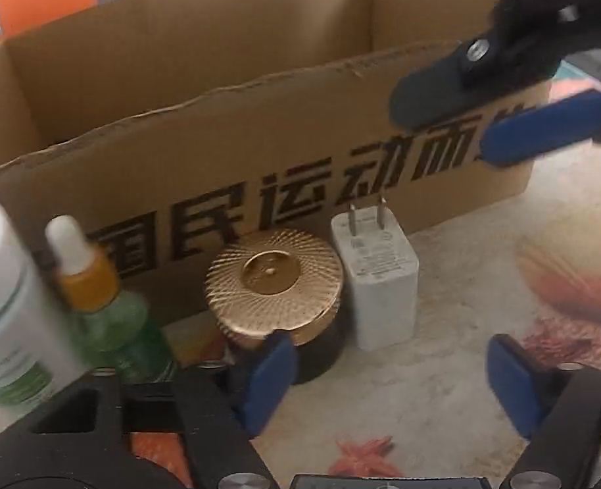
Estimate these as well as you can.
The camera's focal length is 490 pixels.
Please report the distance between the lens and the dropper bottle near (92, 299). (in inches) Roughly 6.3 inches from the viewpoint.
Measured from the camera, is the spot at (416, 358) farther than the spot at (169, 118)? (Y/N) Y
Is the spot at (74, 272) less than 8 inches away from where the picture was taken? (Y/N) Y
Work out how far the white charger near (381, 280) is from the camera's viewpoint. (in inches) Roughly 7.3 inches from the viewpoint.
How much farther from the camera is the spot at (398, 332) than the spot at (423, 439)? (in inches) Roughly 1.1 inches.
